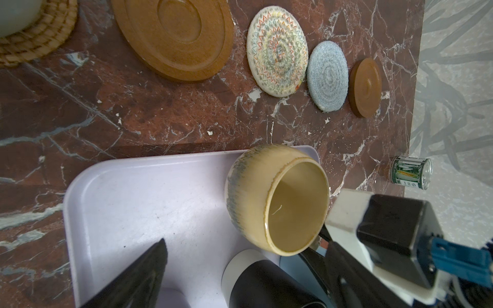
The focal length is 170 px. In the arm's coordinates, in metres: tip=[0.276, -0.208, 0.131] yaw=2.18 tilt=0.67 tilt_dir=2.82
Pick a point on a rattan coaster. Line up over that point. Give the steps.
Rattan coaster: pixel (40, 42)
Where the gripper would land: (189, 193)
Error right in the image ≈ -0.103 m
Error up in the image ≈ 0.123 m
Image right, in the arm's axes = (cos(yaw), sin(yaw)) = (cos(2.18), sin(2.18)) = (-0.572, 0.820)
Image up, in the arm's axes = (-sin(yaw), cos(yaw)) = (-0.820, -0.572)
Move = error right × image right + error up × image up = -0.103 × (-0.572, 0.820) + 0.123 × (-0.820, -0.572) = (-0.042, -0.155) m
New position = tip + move = (0.276, -0.208) + (-0.042, -0.155) = (0.234, -0.363) m
Distance to move = √((-0.042)² + (-0.155)²) = 0.161 m
Lined up already (within 0.02 m)? 0.161 ≥ 0.02, so no
